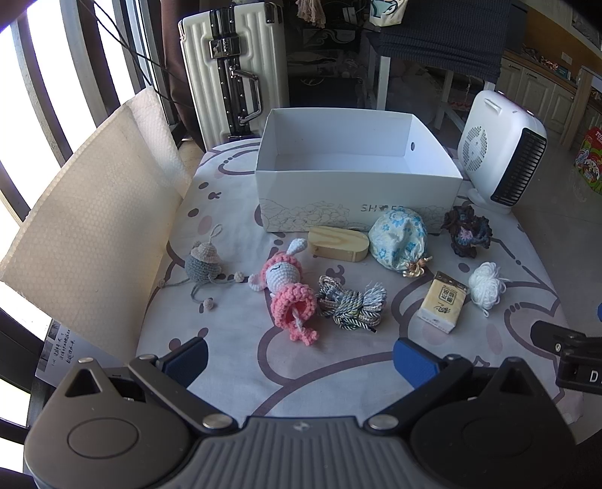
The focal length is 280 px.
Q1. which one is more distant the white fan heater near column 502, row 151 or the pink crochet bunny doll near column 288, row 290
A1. The white fan heater

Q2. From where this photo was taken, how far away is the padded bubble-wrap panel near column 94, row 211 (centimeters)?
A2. Roughly 31.2 centimeters

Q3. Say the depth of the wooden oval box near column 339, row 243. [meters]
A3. Roughly 0.402 meters

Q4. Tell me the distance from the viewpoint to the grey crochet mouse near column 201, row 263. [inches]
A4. Roughly 14.6 inches

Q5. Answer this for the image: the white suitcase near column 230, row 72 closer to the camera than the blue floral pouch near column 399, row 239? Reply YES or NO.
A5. NO

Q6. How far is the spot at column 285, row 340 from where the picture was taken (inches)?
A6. Roughly 13.5 inches

